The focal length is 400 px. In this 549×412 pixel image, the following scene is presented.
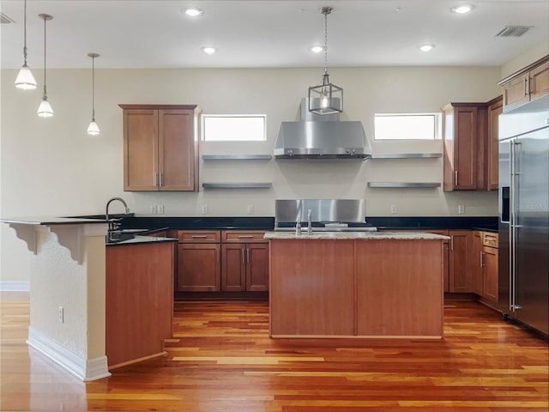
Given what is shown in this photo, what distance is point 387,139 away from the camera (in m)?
5.43

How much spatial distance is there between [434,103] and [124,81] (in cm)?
422

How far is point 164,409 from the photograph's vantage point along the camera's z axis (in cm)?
226

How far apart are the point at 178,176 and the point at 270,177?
48.0 inches

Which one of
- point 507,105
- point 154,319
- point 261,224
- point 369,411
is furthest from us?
point 261,224

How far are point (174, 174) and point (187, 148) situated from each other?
14.9 inches

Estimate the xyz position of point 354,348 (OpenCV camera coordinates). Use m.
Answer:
(0.64, 1.14, 3.18)

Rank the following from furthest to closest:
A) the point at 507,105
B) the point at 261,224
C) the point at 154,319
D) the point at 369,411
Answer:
1. the point at 261,224
2. the point at 507,105
3. the point at 154,319
4. the point at 369,411

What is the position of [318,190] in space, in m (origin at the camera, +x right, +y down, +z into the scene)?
(0.60, -0.20, 5.43)

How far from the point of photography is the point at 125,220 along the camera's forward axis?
5242 millimetres

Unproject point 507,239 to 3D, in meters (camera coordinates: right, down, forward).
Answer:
(2.27, 0.32, 3.89)

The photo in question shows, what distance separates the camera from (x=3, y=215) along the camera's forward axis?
5.43 meters

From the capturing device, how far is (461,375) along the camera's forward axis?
269 centimetres

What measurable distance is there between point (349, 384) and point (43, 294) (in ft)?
8.01

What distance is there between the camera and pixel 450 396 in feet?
7.86

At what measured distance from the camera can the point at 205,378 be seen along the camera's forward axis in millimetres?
2672

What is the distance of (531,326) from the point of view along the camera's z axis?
3525mm

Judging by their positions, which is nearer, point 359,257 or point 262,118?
point 359,257

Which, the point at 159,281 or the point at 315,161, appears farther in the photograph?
the point at 315,161

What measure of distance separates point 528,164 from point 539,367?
5.53ft

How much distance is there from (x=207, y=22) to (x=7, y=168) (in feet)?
11.6

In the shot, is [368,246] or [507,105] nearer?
[368,246]

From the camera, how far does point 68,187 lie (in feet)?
17.9
